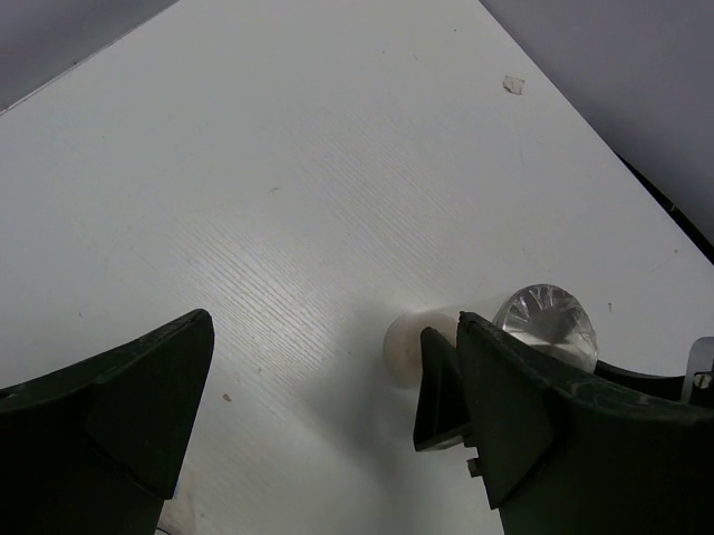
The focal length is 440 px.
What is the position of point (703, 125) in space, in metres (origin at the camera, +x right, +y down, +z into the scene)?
(0.396, -0.164, 0.484)

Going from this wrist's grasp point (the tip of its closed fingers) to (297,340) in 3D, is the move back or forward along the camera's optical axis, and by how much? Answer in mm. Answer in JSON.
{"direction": "forward", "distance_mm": 197}

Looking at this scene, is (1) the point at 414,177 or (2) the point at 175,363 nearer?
(2) the point at 175,363

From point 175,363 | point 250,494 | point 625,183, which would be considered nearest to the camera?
point 175,363

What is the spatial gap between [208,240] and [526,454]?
0.961ft

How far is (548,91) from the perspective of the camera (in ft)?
1.66

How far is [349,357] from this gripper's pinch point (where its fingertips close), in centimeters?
21.6

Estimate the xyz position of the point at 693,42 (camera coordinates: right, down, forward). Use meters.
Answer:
(0.342, -0.227, 0.431)

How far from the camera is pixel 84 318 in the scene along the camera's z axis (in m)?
0.30

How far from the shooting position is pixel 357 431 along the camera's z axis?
1.146 feet

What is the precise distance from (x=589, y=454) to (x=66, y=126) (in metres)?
0.38

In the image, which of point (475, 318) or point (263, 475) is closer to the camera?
point (475, 318)

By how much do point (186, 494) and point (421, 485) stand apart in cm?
18.3

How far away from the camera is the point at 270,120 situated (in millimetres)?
375

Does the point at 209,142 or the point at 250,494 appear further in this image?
the point at 209,142

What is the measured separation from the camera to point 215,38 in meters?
0.37

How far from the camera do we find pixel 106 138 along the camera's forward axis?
0.33m

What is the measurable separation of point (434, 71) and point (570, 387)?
43.5 centimetres

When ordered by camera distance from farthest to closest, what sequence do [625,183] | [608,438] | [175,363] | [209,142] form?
[625,183]
[209,142]
[175,363]
[608,438]

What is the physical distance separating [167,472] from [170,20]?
0.37 meters

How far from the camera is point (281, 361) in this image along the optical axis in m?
0.34

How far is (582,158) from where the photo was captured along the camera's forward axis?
0.50 metres

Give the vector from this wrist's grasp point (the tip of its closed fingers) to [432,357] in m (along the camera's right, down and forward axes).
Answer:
(0.059, 0.038, 0.131)

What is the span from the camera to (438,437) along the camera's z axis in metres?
0.24

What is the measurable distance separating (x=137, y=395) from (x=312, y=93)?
1.158 ft

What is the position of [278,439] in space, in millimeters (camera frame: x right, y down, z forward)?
(-53, 126, 327)

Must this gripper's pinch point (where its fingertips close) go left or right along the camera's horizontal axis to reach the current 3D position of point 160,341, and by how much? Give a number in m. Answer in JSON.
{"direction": "left", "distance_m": 0.042}
